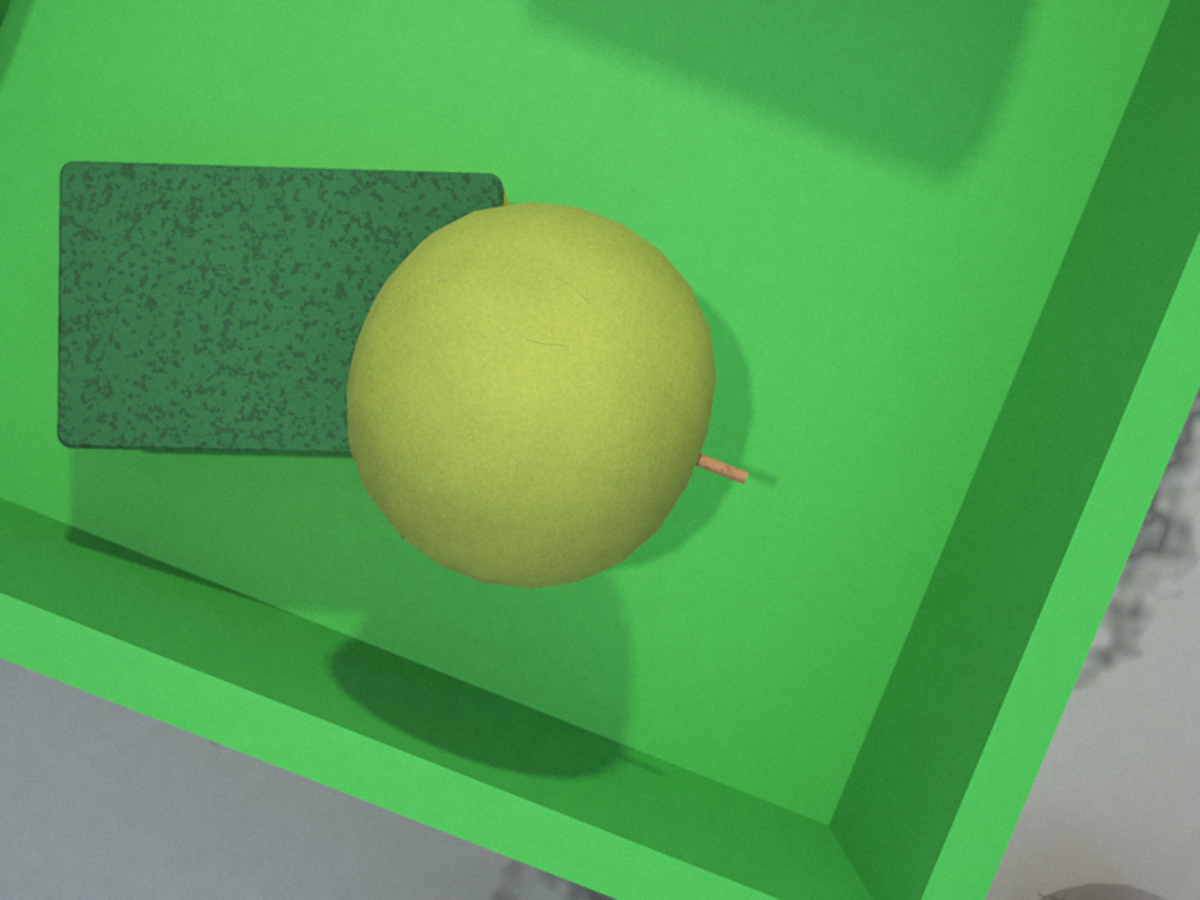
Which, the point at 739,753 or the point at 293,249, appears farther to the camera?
the point at 739,753

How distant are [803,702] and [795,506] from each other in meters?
0.05

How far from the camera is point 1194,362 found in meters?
0.24

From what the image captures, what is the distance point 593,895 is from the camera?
32.3cm

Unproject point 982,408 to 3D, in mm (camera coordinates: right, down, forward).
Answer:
(100, -11, 317)

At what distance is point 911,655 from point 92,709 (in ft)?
0.70

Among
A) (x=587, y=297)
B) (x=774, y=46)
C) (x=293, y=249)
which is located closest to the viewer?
(x=587, y=297)

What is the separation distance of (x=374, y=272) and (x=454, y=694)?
0.11m

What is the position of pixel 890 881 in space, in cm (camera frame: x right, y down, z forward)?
(6.4, 9.5, 26.7)

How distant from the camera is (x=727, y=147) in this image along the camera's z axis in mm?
313

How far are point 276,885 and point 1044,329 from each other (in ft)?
0.81

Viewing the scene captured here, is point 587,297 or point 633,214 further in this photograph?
point 633,214

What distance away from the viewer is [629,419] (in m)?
0.21

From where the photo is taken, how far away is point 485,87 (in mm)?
311

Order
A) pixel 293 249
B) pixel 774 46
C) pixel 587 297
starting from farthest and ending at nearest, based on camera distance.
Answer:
pixel 774 46, pixel 293 249, pixel 587 297

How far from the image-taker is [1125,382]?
25.0cm

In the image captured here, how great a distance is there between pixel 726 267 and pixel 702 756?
128mm

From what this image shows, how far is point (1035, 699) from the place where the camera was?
247mm

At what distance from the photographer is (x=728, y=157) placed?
0.31 m

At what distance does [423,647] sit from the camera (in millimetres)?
316

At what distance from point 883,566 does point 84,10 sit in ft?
0.82

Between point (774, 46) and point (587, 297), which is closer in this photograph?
point (587, 297)

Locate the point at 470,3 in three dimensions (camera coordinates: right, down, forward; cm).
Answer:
(-3.3, -11.5, 31.1)
